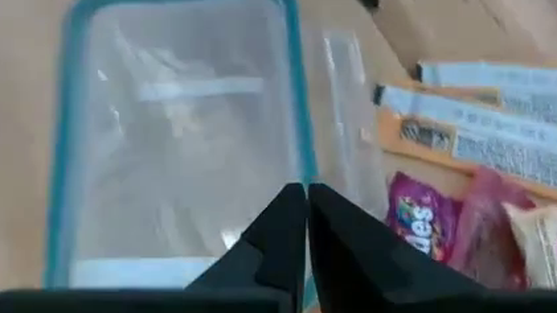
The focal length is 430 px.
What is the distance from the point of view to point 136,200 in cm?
24.3

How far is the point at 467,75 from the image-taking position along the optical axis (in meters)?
0.265

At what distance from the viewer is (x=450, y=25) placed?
0.280 m

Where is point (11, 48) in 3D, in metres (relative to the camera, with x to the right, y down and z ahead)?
(-0.178, -0.072, 0.276)

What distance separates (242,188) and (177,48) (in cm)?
10.3

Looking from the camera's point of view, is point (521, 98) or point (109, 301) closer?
point (109, 301)

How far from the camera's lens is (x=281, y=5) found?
285 mm

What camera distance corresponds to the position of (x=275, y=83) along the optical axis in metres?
0.268

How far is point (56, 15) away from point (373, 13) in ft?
0.709

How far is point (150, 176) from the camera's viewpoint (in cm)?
25.0

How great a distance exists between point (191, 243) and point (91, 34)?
0.156 meters

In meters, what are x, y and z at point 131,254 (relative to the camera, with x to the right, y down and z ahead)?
(-0.077, 0.051, 0.226)

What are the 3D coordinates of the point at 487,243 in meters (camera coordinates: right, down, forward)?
(0.114, 0.047, 0.238)

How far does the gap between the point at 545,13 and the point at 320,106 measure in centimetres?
16.8

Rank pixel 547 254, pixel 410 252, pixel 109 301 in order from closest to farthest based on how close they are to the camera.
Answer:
pixel 109 301 < pixel 410 252 < pixel 547 254

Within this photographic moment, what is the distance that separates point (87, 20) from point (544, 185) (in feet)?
0.995

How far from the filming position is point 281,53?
0.901ft

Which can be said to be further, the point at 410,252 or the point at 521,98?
the point at 521,98

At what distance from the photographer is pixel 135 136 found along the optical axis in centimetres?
25.8

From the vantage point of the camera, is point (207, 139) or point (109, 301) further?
point (207, 139)

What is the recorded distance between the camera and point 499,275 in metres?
0.233

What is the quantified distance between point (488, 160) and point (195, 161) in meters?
0.172

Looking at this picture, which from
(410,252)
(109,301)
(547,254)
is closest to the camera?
(109,301)
